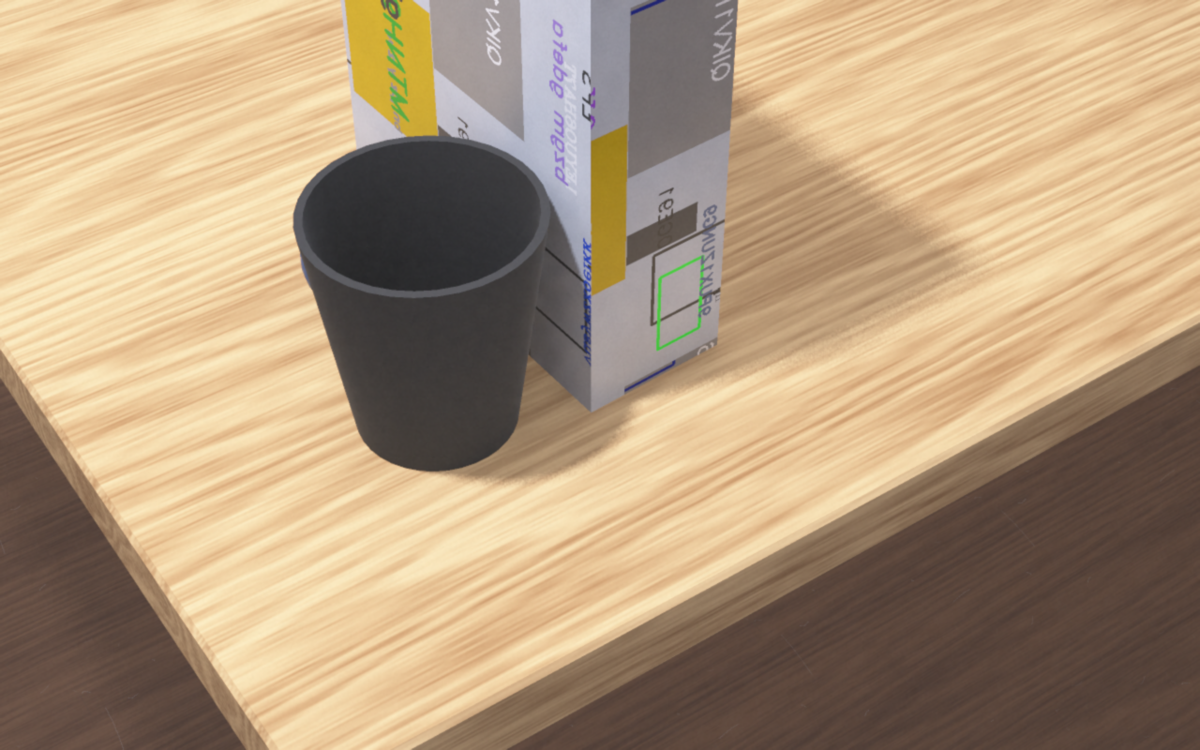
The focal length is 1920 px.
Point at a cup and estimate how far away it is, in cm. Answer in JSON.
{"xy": [437, 344], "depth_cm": 59.5}
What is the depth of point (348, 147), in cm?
77.7
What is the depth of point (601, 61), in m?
0.568
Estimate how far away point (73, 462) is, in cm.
65.8
